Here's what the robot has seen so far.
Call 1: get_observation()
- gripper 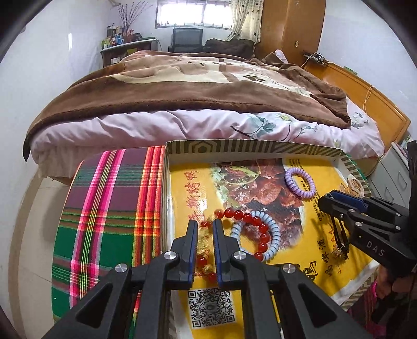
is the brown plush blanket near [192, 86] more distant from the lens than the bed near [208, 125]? yes
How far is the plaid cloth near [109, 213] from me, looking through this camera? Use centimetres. 15.5cm
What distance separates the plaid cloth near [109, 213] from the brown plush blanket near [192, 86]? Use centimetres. 54.0cm
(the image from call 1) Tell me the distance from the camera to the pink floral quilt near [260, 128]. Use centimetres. 40.4cm
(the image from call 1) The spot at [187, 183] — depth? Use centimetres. 18.8cm
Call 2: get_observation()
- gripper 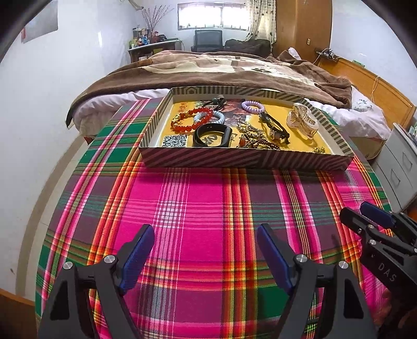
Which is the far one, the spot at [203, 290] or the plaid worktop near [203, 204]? the plaid worktop near [203, 204]
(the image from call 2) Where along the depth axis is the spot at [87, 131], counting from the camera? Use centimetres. 53.8cm
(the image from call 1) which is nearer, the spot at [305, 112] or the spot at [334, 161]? the spot at [334, 161]
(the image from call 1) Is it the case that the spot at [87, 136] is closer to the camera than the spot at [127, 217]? no
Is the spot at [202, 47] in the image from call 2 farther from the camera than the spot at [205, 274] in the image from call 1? yes
